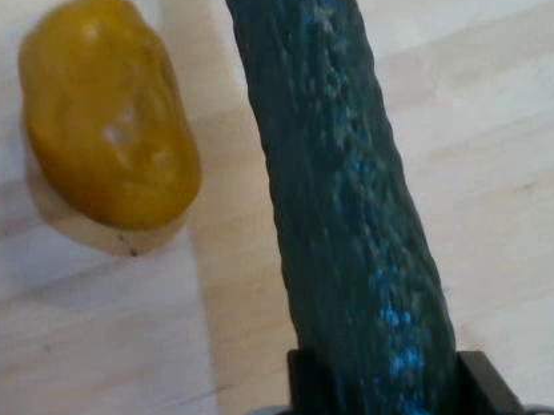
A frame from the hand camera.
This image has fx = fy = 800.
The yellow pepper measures 2.2 inches across.
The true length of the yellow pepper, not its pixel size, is 3.5 inches.
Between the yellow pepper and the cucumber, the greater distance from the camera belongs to the yellow pepper.
